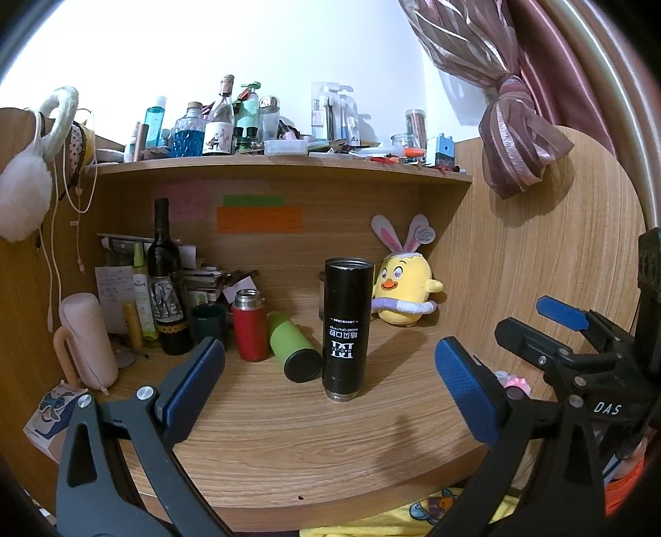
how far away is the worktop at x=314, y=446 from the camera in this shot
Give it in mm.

256 mm.

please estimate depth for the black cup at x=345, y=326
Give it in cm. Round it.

31 cm.

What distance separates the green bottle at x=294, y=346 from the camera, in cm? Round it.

39 cm.

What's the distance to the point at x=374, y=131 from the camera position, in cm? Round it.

61 cm.

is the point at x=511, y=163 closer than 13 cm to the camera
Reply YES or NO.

NO.

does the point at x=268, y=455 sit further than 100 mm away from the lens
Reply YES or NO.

YES.

